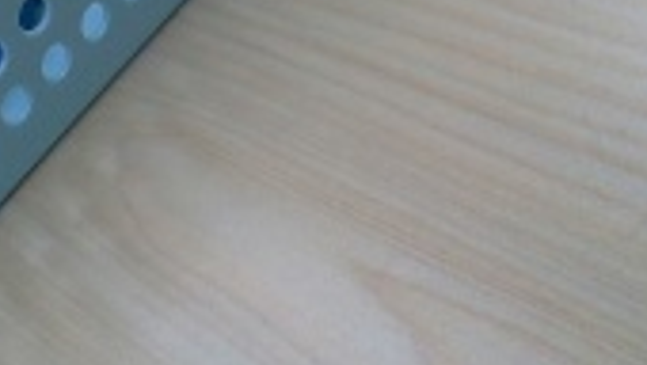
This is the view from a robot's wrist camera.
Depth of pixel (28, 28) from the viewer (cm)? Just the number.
19.7
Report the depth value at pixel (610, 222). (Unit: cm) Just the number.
18.7
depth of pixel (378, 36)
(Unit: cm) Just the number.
22.4
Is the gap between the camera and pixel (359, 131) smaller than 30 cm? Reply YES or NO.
YES
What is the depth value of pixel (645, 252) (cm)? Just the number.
18.2
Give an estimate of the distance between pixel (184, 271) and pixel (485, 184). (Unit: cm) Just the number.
7.0
